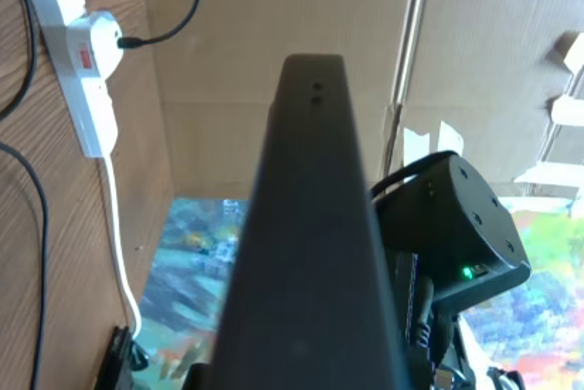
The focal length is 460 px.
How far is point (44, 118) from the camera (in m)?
0.428
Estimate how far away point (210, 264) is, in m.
1.118
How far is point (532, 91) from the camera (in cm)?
83.0
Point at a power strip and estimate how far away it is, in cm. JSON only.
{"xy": [80, 31], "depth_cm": 41.2}
